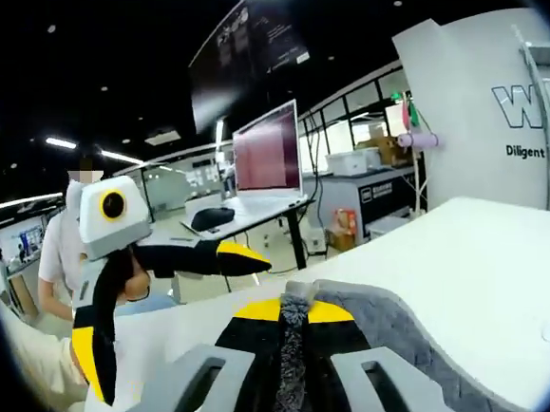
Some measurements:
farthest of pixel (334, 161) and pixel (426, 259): pixel (334, 161)
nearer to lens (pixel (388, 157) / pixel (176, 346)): pixel (176, 346)
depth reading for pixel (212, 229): 39cm
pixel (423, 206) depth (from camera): 209cm
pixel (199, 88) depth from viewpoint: 64cm
